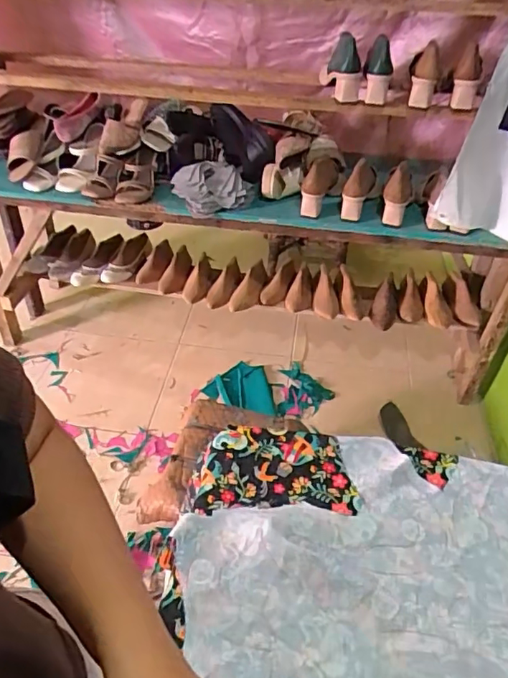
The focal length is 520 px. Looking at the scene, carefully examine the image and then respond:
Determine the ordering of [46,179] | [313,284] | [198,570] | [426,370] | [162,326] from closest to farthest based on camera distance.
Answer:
[198,570], [46,179], [313,284], [426,370], [162,326]

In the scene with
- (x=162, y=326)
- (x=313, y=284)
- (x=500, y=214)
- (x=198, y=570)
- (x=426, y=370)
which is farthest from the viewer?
(x=162, y=326)

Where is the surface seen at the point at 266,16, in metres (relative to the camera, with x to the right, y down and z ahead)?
(0.030, -0.781, 1.255)

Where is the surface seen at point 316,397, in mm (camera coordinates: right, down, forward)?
(196, 183, 1619)

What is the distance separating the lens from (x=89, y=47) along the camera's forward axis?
4.628ft

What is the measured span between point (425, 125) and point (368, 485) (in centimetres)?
119.8

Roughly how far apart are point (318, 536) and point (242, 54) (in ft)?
4.006

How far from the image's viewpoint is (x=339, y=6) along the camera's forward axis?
114.8 cm

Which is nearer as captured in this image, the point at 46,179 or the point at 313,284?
the point at 46,179

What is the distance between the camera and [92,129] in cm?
141.0

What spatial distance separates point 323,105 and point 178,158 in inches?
16.01

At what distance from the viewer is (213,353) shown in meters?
1.795

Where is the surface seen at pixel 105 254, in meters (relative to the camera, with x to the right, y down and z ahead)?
(-0.495, -0.281, 1.728)

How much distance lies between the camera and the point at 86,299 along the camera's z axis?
1.947 meters

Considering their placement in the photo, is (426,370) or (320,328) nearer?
(426,370)

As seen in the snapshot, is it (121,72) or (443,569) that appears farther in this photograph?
(121,72)

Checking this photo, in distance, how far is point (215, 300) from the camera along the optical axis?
1.614m

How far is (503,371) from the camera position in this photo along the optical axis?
150.7 cm

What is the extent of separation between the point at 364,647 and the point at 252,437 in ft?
0.859

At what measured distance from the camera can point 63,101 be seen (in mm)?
1480

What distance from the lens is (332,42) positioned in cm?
136.0

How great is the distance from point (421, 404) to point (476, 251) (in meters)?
0.658

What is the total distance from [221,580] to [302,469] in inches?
6.57
